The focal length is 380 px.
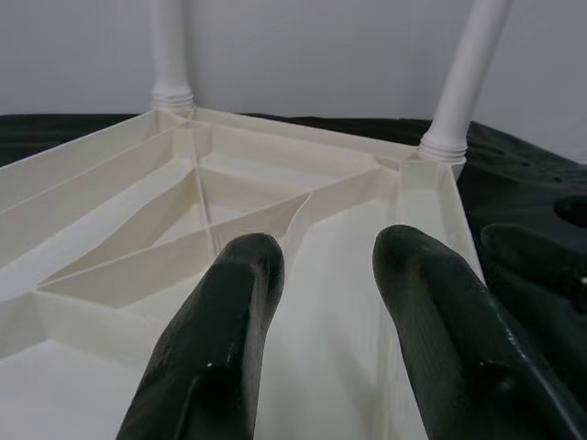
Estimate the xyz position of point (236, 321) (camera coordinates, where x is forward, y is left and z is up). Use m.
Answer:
(0.061, 0.010, -0.017)

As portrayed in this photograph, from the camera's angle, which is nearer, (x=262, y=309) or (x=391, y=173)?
(x=262, y=309)

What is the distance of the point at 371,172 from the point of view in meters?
0.34

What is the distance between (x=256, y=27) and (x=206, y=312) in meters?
0.48

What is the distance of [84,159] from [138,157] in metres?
0.05

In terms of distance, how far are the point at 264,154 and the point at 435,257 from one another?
0.31 m

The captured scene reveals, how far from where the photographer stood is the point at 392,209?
34.0 centimetres

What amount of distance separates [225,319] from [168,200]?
10.18 inches

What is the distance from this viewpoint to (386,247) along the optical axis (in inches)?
3.71

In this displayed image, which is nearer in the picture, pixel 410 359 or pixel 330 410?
pixel 410 359

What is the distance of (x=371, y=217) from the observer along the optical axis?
32.4 centimetres

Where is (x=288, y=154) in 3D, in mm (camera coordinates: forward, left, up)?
(367, 9, 62)

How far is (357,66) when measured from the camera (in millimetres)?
541

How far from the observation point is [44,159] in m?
0.26

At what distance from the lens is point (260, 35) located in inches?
18.56

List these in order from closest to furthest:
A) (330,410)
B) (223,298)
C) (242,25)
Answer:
(223,298)
(330,410)
(242,25)

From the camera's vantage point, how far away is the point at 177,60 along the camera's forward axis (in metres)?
0.45

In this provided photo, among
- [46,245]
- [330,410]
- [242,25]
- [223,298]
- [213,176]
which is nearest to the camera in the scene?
[223,298]

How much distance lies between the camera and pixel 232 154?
1.251 ft

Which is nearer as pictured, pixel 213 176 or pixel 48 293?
pixel 48 293

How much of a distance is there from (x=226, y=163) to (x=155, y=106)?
14.7 centimetres

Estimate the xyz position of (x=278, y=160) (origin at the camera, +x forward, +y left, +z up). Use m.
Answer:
(0.371, 0.019, 0.057)
